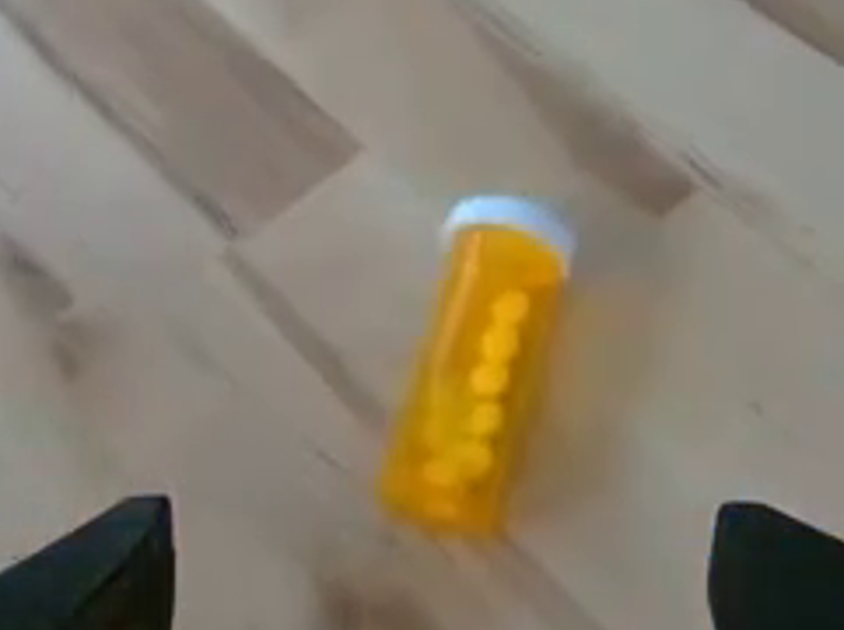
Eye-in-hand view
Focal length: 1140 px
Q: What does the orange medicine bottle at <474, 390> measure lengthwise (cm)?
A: It measures roughly 6.5 cm.
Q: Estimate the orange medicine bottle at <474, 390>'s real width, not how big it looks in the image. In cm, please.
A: It's about 2.4 cm across.
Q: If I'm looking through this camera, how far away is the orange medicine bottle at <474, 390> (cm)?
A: 21.6 cm from the camera.
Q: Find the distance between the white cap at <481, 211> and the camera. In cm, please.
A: Close to 22.2 cm.
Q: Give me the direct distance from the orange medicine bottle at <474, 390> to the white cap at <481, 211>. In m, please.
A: About 0.035 m.
